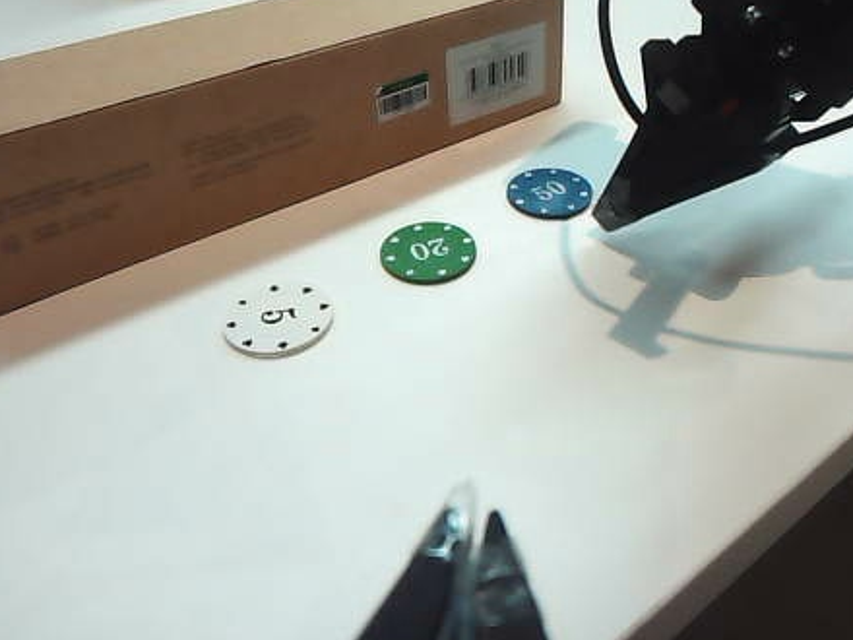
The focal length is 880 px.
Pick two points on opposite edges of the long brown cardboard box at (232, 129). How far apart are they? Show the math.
True size ≈ 8.6 cm
Edge pixels: (191, 18), (262, 211)
Size in the image = √((262 - 191)² + (211 - 18)²) = 206 px
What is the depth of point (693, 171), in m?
0.327
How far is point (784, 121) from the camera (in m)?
0.304
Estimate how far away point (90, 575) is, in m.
0.235
